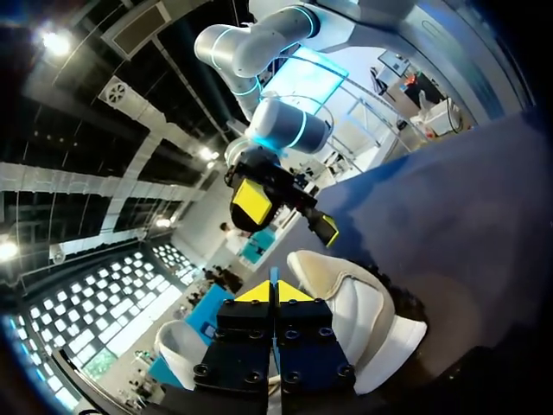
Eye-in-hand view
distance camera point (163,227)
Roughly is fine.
685 cm
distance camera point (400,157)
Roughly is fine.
33 cm
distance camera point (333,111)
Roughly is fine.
285 cm
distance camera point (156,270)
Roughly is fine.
617 cm
